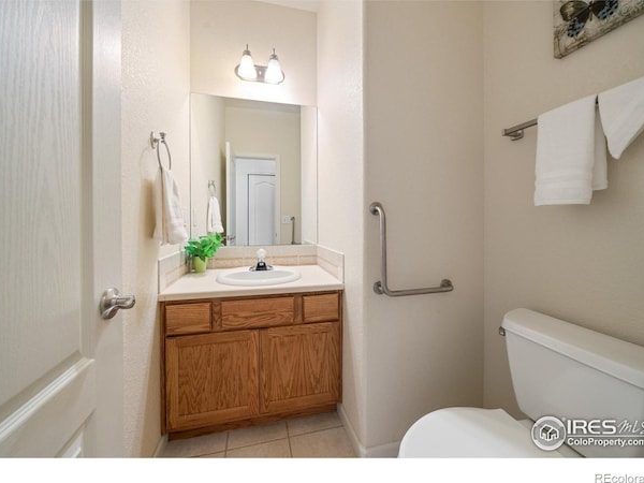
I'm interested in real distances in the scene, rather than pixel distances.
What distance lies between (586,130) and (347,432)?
165 centimetres

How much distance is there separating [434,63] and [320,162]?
0.87m

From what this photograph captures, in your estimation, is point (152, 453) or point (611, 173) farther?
point (152, 453)

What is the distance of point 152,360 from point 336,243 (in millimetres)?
1075

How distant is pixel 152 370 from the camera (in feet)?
3.78

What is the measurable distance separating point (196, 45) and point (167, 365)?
6.66 ft

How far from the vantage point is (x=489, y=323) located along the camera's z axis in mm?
1299

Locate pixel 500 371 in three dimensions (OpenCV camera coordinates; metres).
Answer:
(0.86, 0.63, 1.24)

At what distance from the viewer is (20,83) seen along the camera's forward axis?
37 cm

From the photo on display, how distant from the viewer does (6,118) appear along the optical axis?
353 millimetres

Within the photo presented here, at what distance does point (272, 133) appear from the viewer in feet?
6.40

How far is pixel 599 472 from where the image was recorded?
16.1 inches

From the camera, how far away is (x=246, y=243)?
191 centimetres

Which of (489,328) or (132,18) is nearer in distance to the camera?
(132,18)

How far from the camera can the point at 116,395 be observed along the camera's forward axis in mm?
616

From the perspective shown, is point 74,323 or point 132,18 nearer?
point 74,323

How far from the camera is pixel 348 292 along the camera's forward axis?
1364mm

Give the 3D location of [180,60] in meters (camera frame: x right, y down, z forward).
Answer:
(-0.86, -1.10, 1.54)

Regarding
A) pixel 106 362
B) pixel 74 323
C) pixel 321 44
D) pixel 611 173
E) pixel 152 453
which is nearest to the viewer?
pixel 74 323

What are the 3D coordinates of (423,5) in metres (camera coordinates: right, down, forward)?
(0.47, -1.11, 1.20)

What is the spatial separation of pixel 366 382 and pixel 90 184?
3.99 feet

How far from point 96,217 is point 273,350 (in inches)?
41.8

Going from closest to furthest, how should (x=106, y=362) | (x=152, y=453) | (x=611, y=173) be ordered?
(x=106, y=362), (x=611, y=173), (x=152, y=453)
